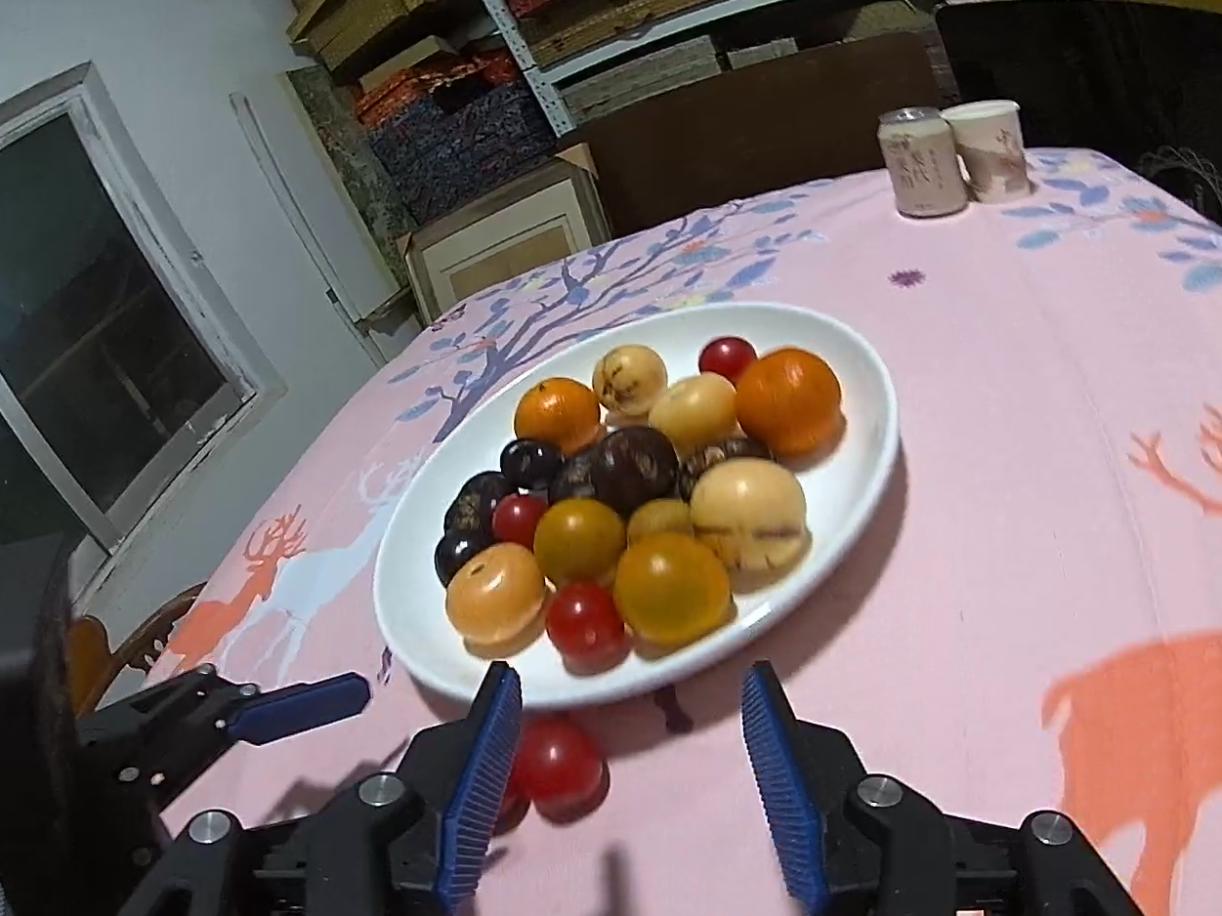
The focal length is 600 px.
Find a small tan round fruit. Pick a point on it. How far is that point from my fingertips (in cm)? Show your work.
Where the fingertips would meet: pixel (639, 691), depth ≈ 12.9 cm
Small tan round fruit: pixel (746, 505), depth ≈ 19.6 cm
Ahead = object depth − fingertip depth = 19.6 − 12.9 = 6.7 cm
Right of the fingertips ≈ 3.6 cm
Down from the fingertips ≈ -4.3 cm
Total distance = √(ahead² + right² + down²) = √(6.7² + 3.6² + (-4.3)²) = 8.7 cm
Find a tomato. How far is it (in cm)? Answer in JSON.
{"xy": [519, 514], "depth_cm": 26.0}
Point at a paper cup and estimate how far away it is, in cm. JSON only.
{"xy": [985, 130], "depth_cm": 34.6}
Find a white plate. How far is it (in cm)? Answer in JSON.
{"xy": [415, 610], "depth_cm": 26.3}
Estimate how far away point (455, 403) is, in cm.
48.9
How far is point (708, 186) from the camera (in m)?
1.216
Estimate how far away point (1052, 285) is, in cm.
27.8
